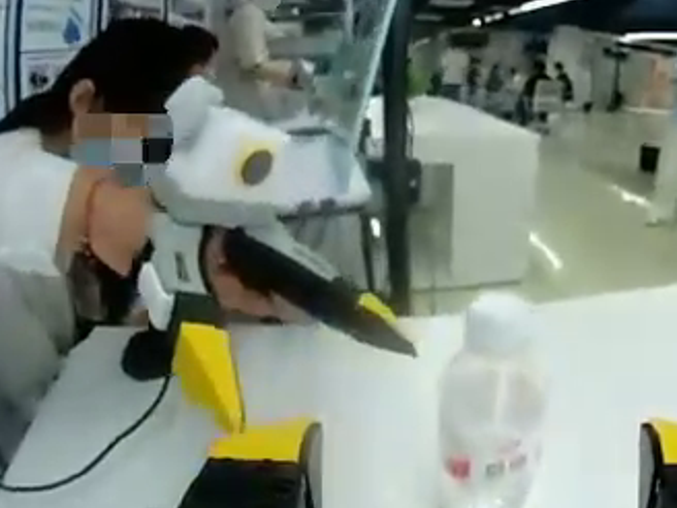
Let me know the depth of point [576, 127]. Point [576, 127] sits about 4451 mm away.
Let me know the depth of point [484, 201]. Point [484, 201] sits about 1827 mm away.
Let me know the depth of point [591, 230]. Point [591, 230] sits about 2652 mm away.
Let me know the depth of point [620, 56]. Point [620, 56] sits about 3980 mm away.
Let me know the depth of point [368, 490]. Point [368, 490] sits about 294 mm away.
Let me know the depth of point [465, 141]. Point [465, 141] sits about 1723 mm away.
